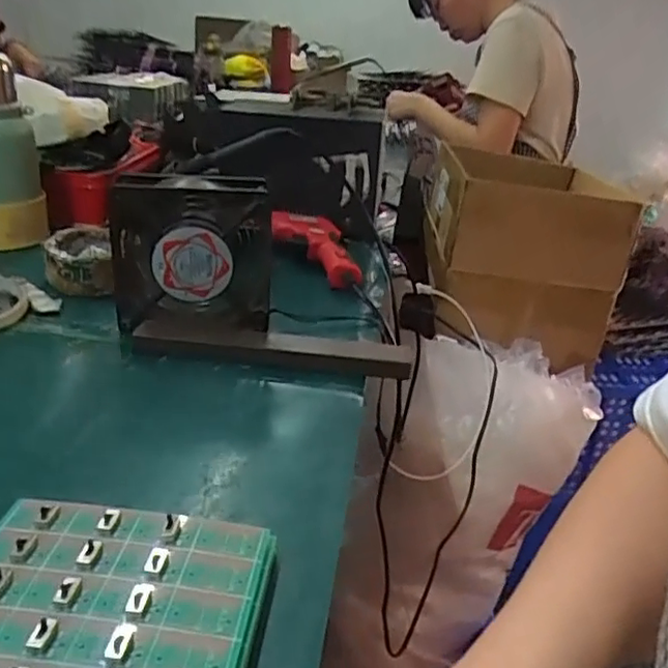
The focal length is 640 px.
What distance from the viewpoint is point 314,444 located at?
404 mm

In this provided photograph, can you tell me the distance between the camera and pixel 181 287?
0.506 meters

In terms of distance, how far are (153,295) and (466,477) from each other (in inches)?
18.09

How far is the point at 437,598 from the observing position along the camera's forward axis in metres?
0.812

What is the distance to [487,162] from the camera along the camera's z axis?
1.218 m

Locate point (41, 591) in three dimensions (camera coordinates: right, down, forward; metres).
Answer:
(-0.122, 0.108, 0.270)

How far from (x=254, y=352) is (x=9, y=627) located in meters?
0.258

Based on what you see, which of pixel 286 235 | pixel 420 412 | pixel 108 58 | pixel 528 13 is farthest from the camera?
pixel 108 58

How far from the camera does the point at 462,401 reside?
0.812m

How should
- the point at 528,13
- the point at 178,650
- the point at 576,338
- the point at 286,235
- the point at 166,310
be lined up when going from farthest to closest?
1. the point at 528,13
2. the point at 576,338
3. the point at 286,235
4. the point at 166,310
5. the point at 178,650

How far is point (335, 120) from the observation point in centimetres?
71.1

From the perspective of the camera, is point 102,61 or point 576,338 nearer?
point 576,338

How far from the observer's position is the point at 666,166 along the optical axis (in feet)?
8.069

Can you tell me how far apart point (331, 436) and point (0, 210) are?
1.453 ft

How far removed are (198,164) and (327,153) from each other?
0.469ft

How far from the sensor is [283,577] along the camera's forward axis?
311mm

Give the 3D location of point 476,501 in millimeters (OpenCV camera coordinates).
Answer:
(179, 210, 806)

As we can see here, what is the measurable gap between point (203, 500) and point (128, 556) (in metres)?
0.068

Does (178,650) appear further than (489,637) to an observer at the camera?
No

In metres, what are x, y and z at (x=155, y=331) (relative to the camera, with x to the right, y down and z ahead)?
(-0.137, -0.002, 0.494)

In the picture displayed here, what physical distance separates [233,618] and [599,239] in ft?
2.734

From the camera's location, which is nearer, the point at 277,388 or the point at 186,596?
the point at 186,596

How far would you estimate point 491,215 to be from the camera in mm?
941
